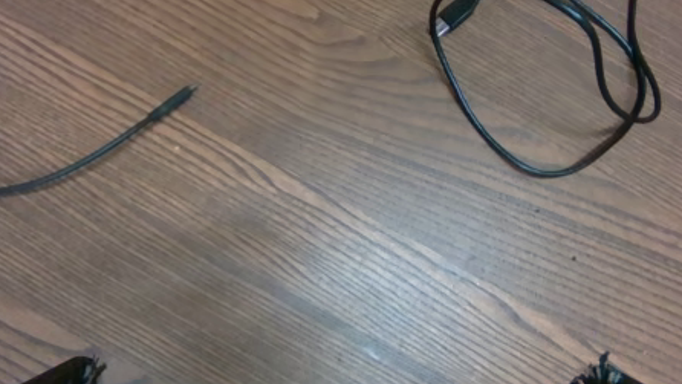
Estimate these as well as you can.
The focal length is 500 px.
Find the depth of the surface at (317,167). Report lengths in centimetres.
35.6 cm

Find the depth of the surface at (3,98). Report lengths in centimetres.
34.4 cm

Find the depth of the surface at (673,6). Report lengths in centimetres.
41.9 cm

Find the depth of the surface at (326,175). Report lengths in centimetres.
35.6 cm

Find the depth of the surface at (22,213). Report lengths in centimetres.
32.9 cm

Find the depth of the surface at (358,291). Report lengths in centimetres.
34.1 cm

